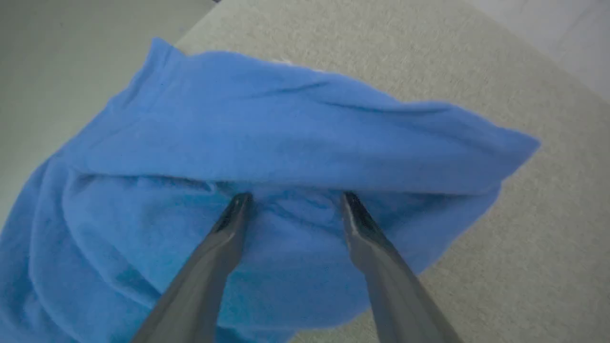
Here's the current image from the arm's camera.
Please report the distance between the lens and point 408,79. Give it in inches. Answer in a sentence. I'd say 7.6 inches.
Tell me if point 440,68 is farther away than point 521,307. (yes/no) Yes.
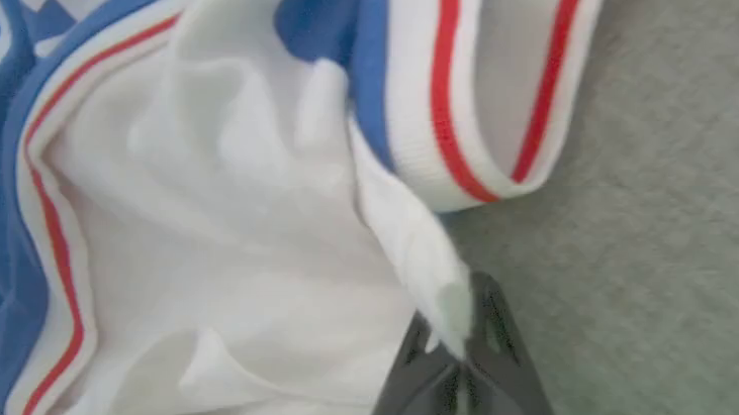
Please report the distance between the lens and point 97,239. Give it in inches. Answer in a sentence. I'd say 6.2 inches.
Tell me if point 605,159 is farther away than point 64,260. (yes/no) No.
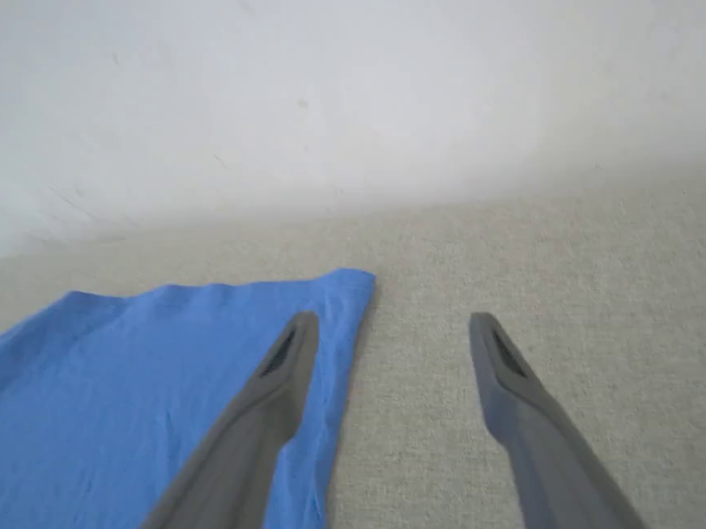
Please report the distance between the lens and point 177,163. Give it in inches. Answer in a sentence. I'd say 19.4 inches.
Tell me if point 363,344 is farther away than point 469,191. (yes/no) No.
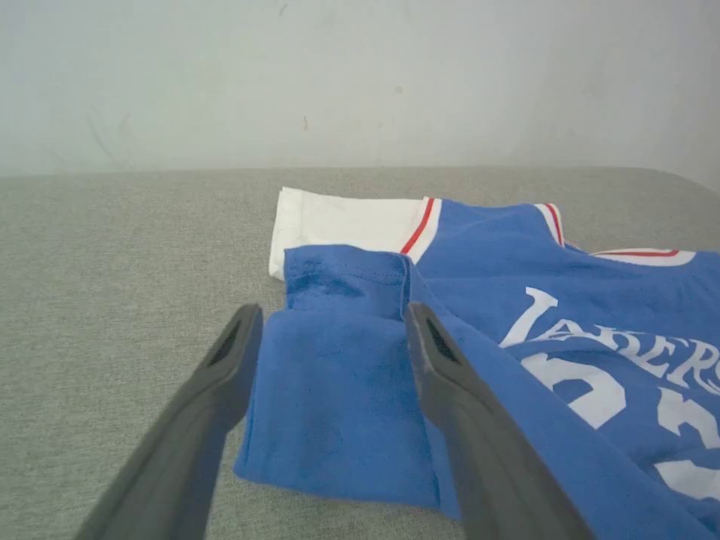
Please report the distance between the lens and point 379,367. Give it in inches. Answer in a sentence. I'd say 6.6 inches.
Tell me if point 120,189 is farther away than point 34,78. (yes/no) No.
